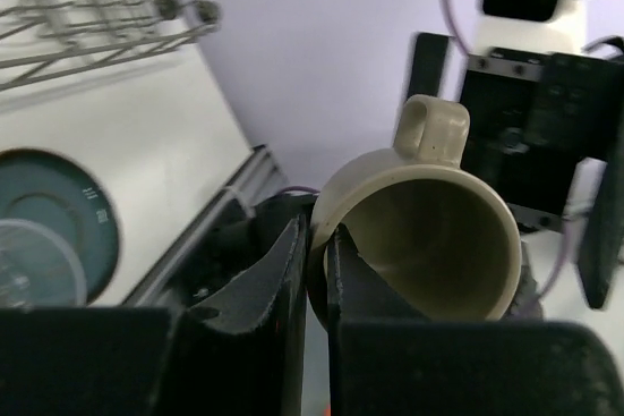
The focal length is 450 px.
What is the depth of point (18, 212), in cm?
34.9
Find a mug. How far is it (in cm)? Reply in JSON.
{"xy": [436, 232], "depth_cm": 17.3}
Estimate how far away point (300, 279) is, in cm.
9.3
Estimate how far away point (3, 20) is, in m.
0.392
